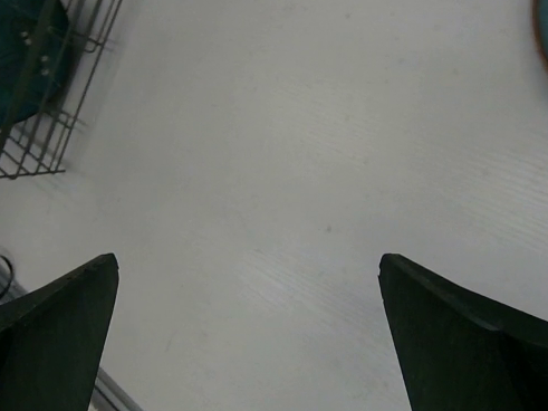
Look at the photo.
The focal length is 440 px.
Say how much deeper pixel (416, 97) sits than pixel (429, 397).
(A) 23.5 centimeters
(B) 16.3 centimeters
A

Which is the far one, pixel (178, 391) or pixel (69, 405)?
(A) pixel (178, 391)
(B) pixel (69, 405)
A

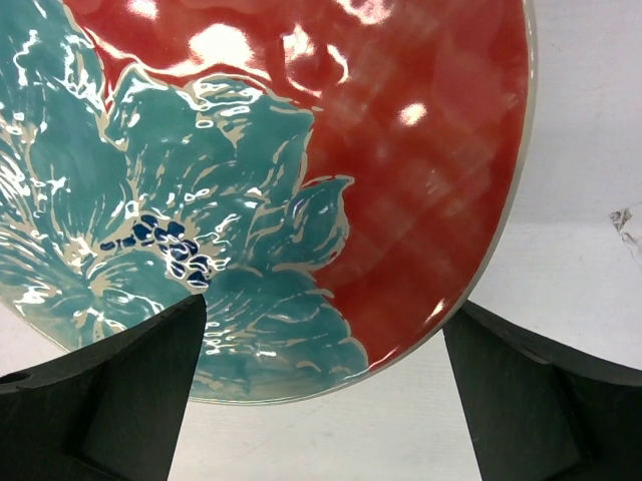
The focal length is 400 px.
Say how much deeper pixel (400, 439) sits than pixel (608, 23).
(A) 10.4 centimeters
(B) 18.4 centimeters
(C) 32.4 centimeters
(D) 5.9 centimeters
A

Which is the far one, pixel (140, 171) or pixel (606, 454)?
(A) pixel (140, 171)
(B) pixel (606, 454)
A

